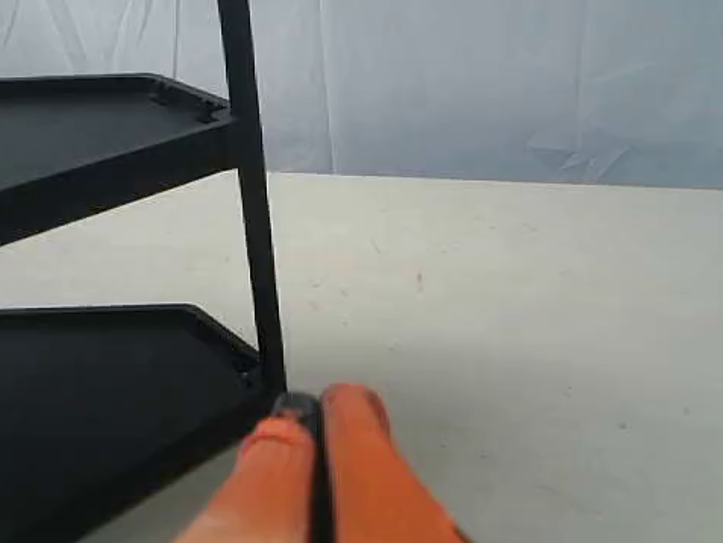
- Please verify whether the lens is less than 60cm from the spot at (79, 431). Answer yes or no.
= yes
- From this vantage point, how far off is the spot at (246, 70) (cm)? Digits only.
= 31.2
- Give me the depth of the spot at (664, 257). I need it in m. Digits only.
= 0.580
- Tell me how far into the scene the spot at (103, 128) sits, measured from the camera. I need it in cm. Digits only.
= 35.3
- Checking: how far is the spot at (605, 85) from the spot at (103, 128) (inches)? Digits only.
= 19.2
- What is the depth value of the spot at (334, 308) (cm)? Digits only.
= 54.3
